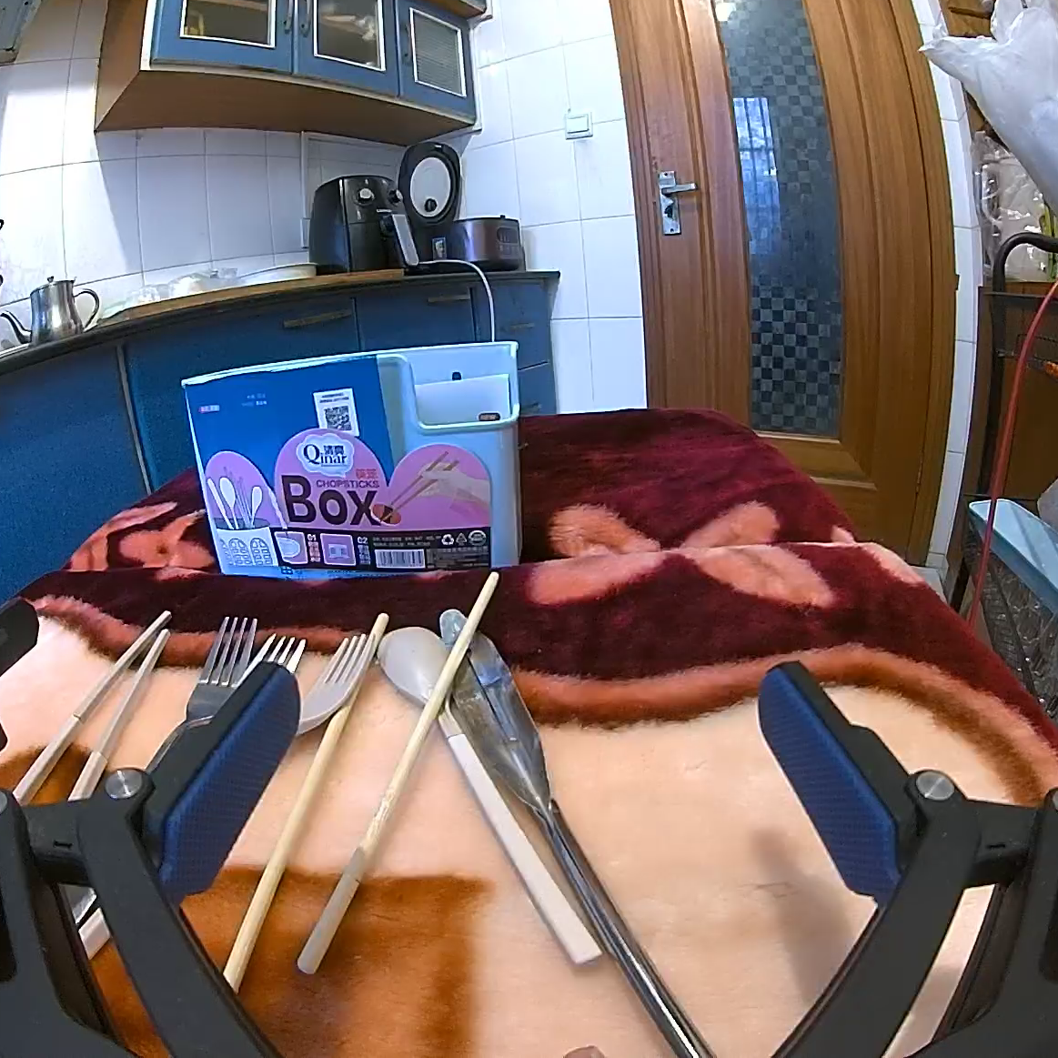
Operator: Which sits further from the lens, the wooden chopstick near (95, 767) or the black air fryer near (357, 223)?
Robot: the black air fryer
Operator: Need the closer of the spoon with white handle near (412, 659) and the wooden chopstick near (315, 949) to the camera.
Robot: the wooden chopstick
